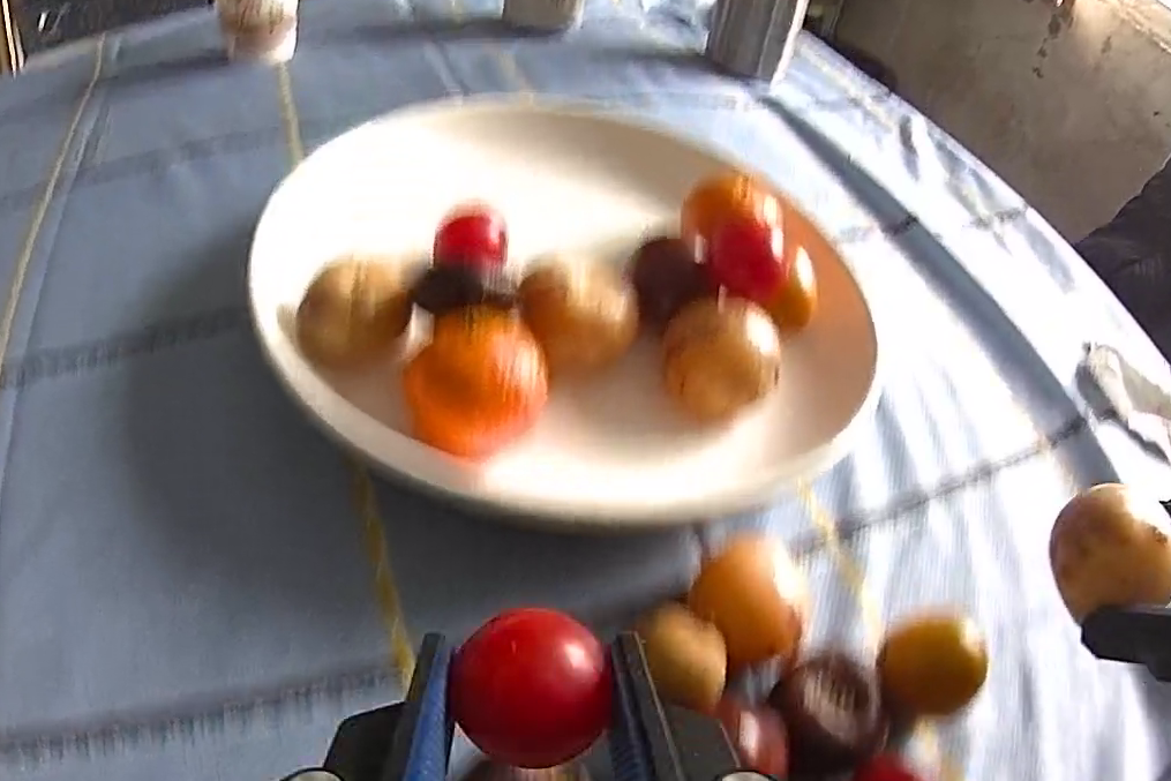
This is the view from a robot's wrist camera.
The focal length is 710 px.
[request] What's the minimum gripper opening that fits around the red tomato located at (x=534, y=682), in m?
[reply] Around 0.026 m across.
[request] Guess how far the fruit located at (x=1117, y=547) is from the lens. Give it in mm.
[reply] 141 mm, roughly.
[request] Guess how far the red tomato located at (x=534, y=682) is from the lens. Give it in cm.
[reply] About 10.7 cm.
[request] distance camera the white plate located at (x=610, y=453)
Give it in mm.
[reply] The depth is 244 mm.
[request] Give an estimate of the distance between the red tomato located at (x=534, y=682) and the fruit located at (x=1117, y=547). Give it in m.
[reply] Just about 0.161 m.
